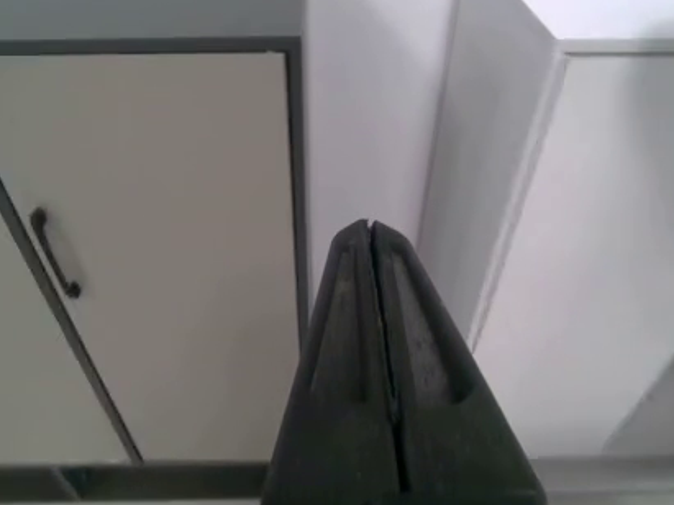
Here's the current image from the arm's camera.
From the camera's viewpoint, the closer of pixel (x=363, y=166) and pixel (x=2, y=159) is pixel (x=2, y=159).
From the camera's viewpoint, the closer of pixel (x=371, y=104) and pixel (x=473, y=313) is pixel (x=473, y=313).
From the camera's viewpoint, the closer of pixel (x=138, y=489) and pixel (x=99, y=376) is pixel (x=99, y=376).
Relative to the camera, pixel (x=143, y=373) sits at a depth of 61.9 centimeters.
